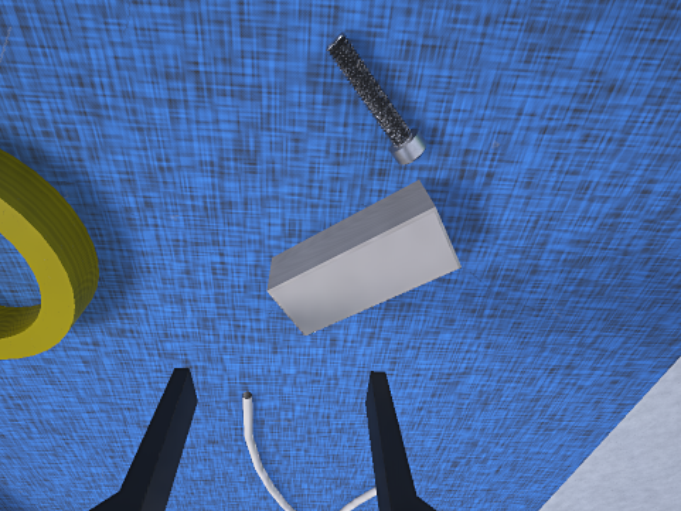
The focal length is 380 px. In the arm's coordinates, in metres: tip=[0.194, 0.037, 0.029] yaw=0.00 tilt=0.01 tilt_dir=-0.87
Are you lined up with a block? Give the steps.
Block: at (363, 261)
Spot straight below the gripper: (289, 283)
Offset right in the picture ≈ 0.030 m
Offset up in the picture ≈ 0.032 m
Picture right, in the arm's axes = (cos(yaw), sin(yaw)) = (cos(0.00), sin(0.00)) = (1.000, 0.000)
Picture up, in the arm's axes = (-sin(yaw), cos(yaw)) = (0.000, 1.000)
Move = offset right × picture right + offset up × picture up = 0.030 × (1.000, 0.000) + 0.032 × (0.000, 1.000) = (0.030, 0.032) m
Target = tip + move = (0.194, 0.037) + (0.030, 0.032) = (0.224, 0.069) m
Length of the move = √(0.030² + 0.032²) = 0.044 m
Lined up (within 0.02 m)? 0.044 ≥ 0.02, so no
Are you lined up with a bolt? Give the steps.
Bolt: at (377, 102)
Spot straight below the gripper: (289, 283)
Offset right in the picture ≈ 0.032 m
Offset up in the picture ≈ 0.084 m
Picture right, in the arm's axes = (cos(yaw), sin(yaw)) = (cos(0.00), sin(0.00)) = (1.000, 0.000)
Picture up, in the arm's axes = (-sin(yaw), cos(yaw)) = (0.000, 1.000)
Move = offset right × picture right + offset up × picture up = 0.032 × (1.000, 0.000) + 0.084 × (0.000, 1.000) = (0.032, 0.084) m
Target = tip + move = (0.194, 0.037) + (0.032, 0.084) = (0.226, 0.121) m
Length of the move = √(0.032² + 0.084²) = 0.090 m
Lined up (within 0.02 m)? 0.090 ≥ 0.02, so no
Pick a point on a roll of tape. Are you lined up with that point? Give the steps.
Roll of tape: at (2, 205)
Spot straight below the gripper: (289, 283)
Offset right in the picture ≈ -0.102 m
Offset up in the picture ≈ 0.050 m
Picture right, in the arm's axes = (cos(yaw), sin(yaw)) = (cos(0.00), sin(0.00)) = (1.000, 0.000)
Picture up, in the arm's axes = (-sin(yaw), cos(yaw)) = (0.000, 1.000)
Move = offset right × picture right + offset up × picture up = -0.102 × (1.000, 0.000) + 0.050 × (0.000, 1.000) = (-0.102, 0.050) m
Target = tip + move = (0.194, 0.037) + (-0.102, 0.050) = (0.092, 0.087) m
Length of the move = √((-0.102)² + 0.050²) = 0.114 m
Lined up (within 0.02 m)? 0.114 ≥ 0.02, so no
